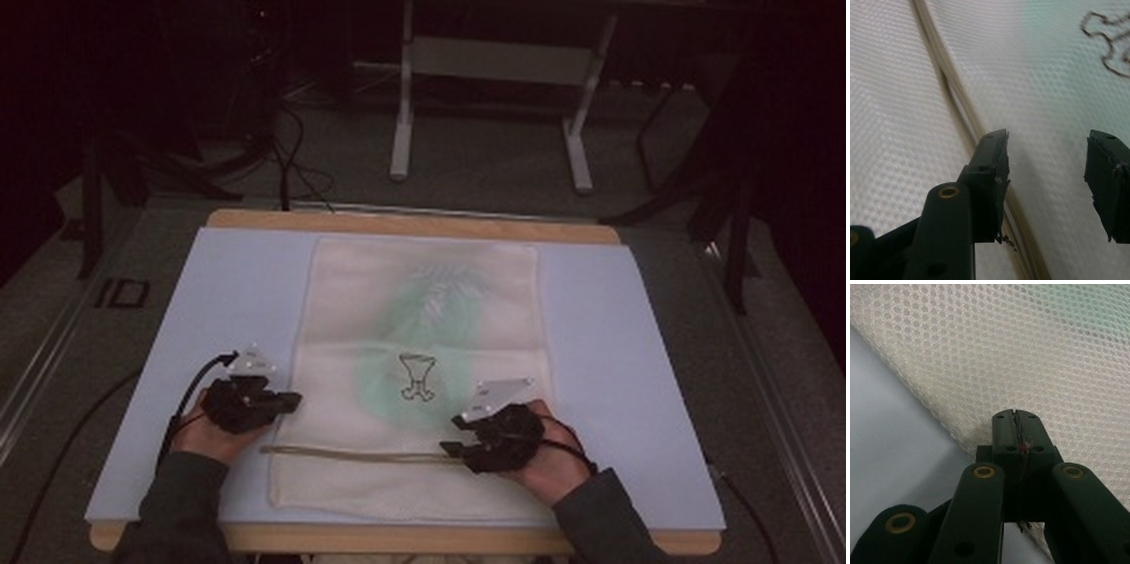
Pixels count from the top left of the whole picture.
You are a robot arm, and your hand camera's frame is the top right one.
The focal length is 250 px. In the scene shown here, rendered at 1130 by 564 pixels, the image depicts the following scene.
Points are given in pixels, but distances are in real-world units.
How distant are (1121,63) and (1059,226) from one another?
0.331ft

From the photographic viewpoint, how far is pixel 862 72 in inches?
6.86

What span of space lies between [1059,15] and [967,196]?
0.471 ft

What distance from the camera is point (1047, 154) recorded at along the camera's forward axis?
134 mm

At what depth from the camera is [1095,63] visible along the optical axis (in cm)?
14.2

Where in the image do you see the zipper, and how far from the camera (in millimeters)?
[950,75], 164 millimeters

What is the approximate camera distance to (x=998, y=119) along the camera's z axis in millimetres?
147

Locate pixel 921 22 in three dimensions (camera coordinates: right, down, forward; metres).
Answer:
(-0.046, -0.081, 0.182)

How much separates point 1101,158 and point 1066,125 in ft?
0.185

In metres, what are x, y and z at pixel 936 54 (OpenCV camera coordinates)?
(-0.034, -0.056, 0.171)

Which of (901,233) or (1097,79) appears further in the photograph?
(1097,79)

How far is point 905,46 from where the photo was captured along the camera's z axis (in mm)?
179

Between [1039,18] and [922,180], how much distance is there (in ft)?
0.416

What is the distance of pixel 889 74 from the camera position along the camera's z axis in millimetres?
172

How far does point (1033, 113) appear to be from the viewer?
0.140m

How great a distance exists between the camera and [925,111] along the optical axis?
158 mm

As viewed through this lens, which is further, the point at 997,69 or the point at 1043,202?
the point at 997,69

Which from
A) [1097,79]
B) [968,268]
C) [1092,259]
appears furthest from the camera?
[1097,79]
